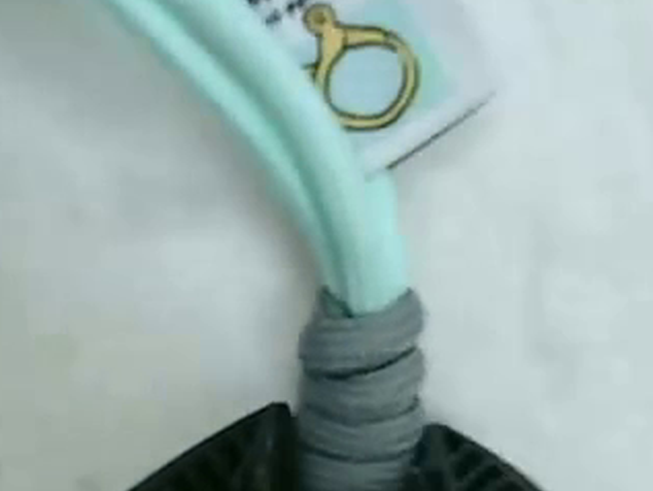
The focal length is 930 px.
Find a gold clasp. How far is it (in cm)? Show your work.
Position in the image: (363, 56)
Edge pixels: (324, 5), (396, 118)
Span in pixels = sqrt((396 - 324)^2 + (118 - 5)^2) = 134 px
True span: about 1.8 cm
Depth = focal length * true span / span in pixels = 930 * 1.8 / 134 = 12.5 cm
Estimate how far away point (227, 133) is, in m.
0.13
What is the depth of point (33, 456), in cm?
13.8
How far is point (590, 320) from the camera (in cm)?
13.7
